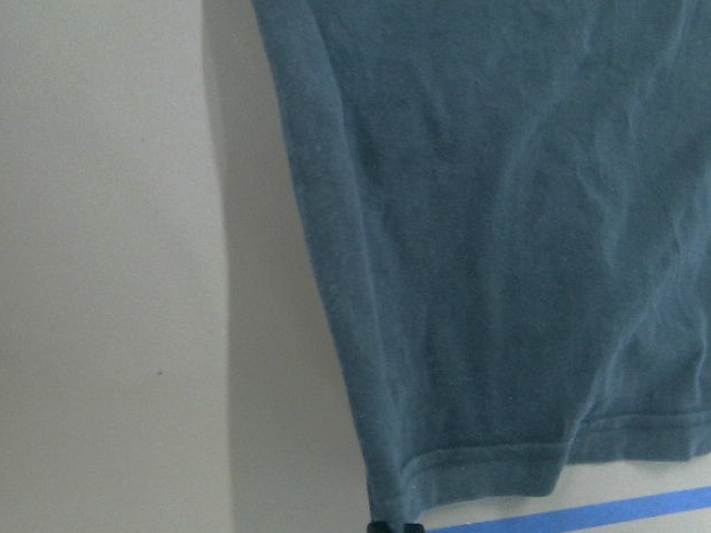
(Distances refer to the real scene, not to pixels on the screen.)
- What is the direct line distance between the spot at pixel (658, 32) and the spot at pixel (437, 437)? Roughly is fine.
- 224mm
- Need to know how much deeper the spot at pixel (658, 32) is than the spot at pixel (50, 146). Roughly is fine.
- 73mm
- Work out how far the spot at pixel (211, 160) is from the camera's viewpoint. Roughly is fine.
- 201mm
